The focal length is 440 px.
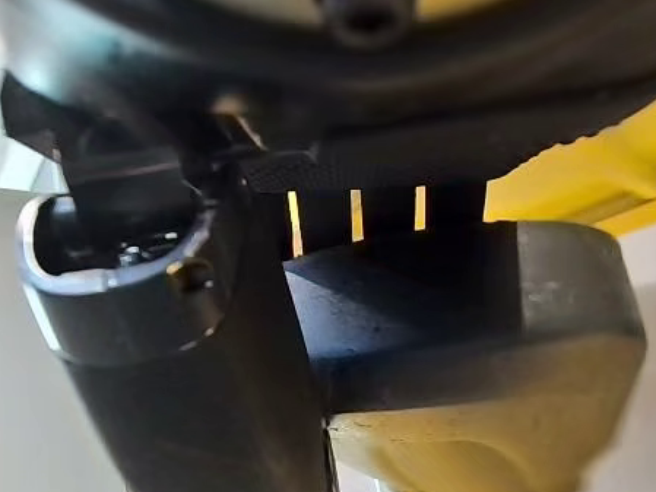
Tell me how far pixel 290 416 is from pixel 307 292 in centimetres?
3.8

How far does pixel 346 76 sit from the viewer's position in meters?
0.050

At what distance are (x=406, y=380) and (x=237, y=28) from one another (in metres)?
0.063

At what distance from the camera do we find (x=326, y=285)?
99 mm

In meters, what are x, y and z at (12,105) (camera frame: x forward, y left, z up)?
(0.058, 0.040, 0.017)

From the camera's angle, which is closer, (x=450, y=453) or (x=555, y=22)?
(x=555, y=22)

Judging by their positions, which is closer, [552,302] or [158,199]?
[158,199]

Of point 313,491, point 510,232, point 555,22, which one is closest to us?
point 555,22

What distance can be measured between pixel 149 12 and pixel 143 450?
5.5 cm

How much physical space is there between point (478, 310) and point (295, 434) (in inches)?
1.70

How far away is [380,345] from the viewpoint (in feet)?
0.279

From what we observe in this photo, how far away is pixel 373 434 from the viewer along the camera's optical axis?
0.088 meters

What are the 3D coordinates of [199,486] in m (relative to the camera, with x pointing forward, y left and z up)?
(0.064, 0.020, -0.037)

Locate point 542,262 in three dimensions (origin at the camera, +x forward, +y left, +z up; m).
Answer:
(0.090, -0.045, -0.004)

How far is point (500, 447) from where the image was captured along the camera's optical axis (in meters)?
0.092

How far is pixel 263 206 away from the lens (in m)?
0.065

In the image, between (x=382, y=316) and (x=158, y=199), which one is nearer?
(x=158, y=199)

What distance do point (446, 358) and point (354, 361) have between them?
18 mm

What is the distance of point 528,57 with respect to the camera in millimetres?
51

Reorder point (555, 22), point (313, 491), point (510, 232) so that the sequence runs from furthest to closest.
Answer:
point (510, 232) > point (313, 491) > point (555, 22)

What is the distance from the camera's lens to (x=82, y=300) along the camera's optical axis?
53mm

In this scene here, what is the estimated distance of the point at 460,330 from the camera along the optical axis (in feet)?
0.273

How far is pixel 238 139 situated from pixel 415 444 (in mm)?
76
